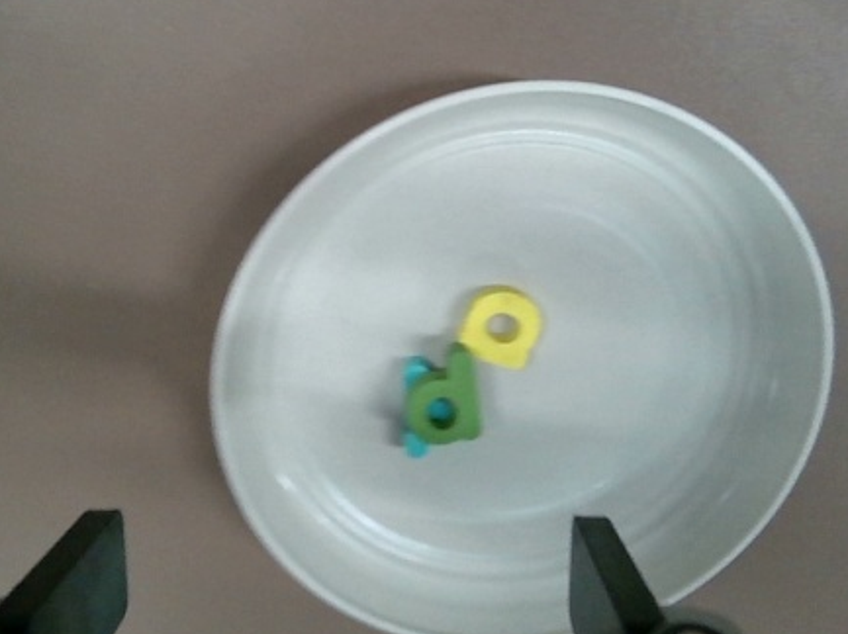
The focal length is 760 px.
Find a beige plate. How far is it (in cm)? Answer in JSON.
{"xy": [694, 370], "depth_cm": 26.4}
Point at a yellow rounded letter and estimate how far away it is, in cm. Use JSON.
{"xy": [502, 329], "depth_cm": 25.4}
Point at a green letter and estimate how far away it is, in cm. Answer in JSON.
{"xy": [443, 407], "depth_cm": 25.4}
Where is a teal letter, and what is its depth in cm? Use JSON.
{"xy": [414, 370], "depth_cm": 25.3}
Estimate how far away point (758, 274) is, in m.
0.24
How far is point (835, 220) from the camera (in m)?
0.26
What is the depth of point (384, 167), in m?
0.23
